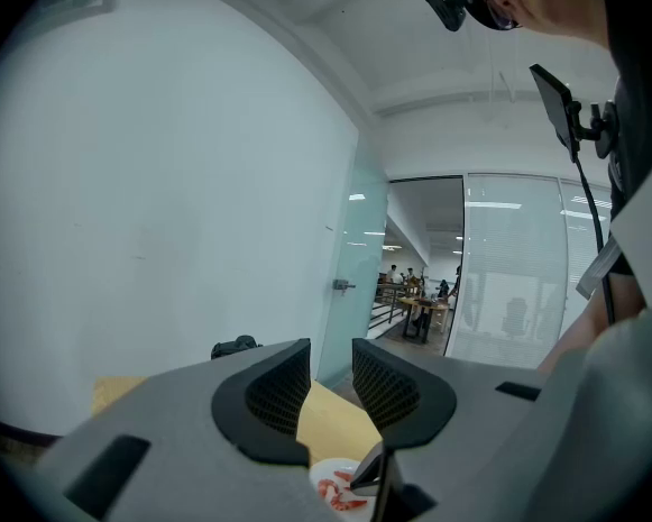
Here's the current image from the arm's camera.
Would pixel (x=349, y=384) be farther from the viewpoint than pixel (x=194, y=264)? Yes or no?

yes

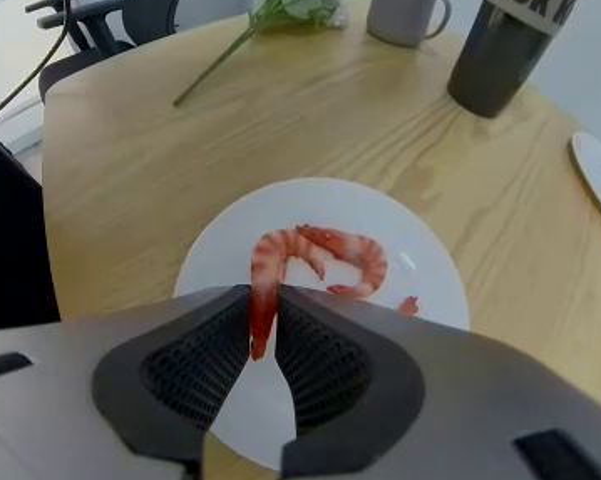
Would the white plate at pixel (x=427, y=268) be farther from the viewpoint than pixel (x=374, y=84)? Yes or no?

no

